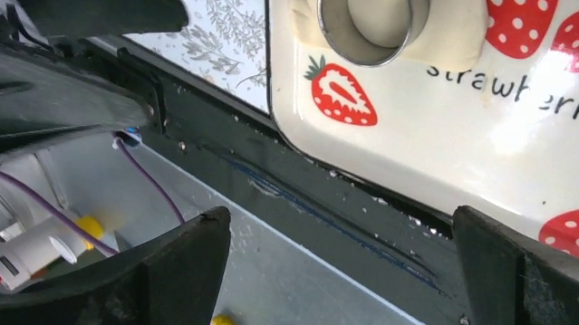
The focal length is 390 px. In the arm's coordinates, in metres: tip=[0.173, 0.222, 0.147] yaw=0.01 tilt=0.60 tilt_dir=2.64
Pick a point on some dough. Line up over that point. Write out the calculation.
Dough: at (448, 44)
Going straight down, the gripper lands at: (457, 86)
Gap right in the image ~ -0.008 m
Gap up in the image ~ 0.027 m
Image right, in the arm's axes = (cos(yaw), sin(yaw)) = (cos(0.01), sin(0.01)) = (1.000, 0.010)
Image up, in the arm's axes = (-sin(yaw), cos(yaw)) = (-0.010, 1.000)
Move = gap right * image right + gap up * image up = -0.008 * (1.000, 0.010) + 0.027 * (-0.010, 1.000) = (-0.008, 0.027) m
New position = tip + move = (0.173, 0.222) + (-0.008, 0.027) = (0.165, 0.249) m
Length of the move = sqrt((-0.008)**2 + 0.027**2) = 0.028 m
Lined up already (within 0.02 m)? 0.028 >= 0.02, so no
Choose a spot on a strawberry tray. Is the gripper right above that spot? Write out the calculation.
Strawberry tray: at (562, 137)
Going straight down, the gripper lands at: (457, 86)
Gap right in the image ~ 0.066 m
Gap up in the image ~ -0.018 m
Image right, in the arm's axes = (cos(yaw), sin(yaw)) = (cos(0.01), sin(0.01)) = (1.000, 0.010)
Image up, in the arm's axes = (-sin(yaw), cos(yaw)) = (-0.010, 1.000)
Move = gap right * image right + gap up * image up = 0.066 * (1.000, 0.010) + (-0.018) * (-0.010, 1.000) = (0.066, -0.017) m
New position = tip + move = (0.173, 0.222) + (0.066, -0.017) = (0.239, 0.205) m
Length of the move = sqrt(0.066**2 + (-0.017)**2) = 0.068 m
Lined up (within 0.02 m)? 0.068 >= 0.02, so no
